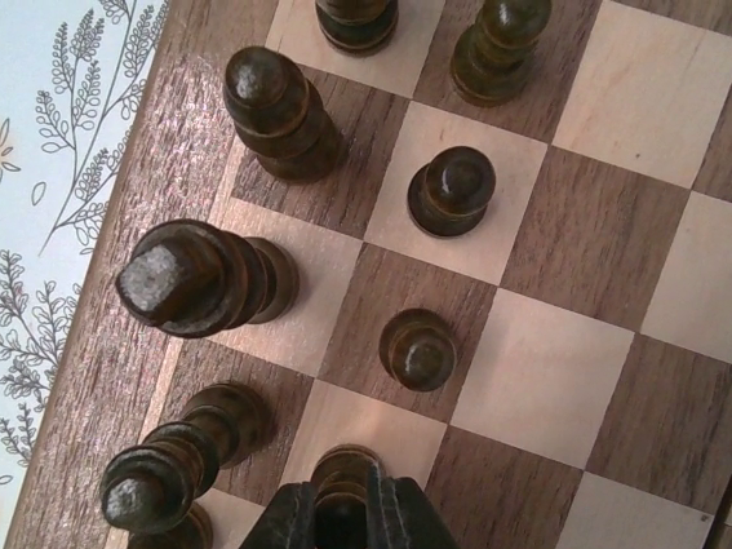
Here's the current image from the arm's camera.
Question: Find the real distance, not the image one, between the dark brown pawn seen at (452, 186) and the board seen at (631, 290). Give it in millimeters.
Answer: 51 millimeters

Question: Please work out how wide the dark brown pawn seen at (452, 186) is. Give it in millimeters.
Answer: 13 millimeters

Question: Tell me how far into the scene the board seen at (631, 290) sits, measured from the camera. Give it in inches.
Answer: 4.5 inches

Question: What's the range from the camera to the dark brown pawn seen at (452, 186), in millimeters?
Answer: 89 millimeters

